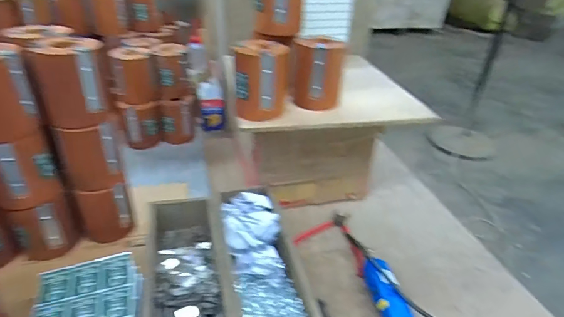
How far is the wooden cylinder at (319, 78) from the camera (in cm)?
58.0
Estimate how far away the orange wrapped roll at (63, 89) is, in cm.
48.7
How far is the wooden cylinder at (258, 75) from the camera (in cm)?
53.8
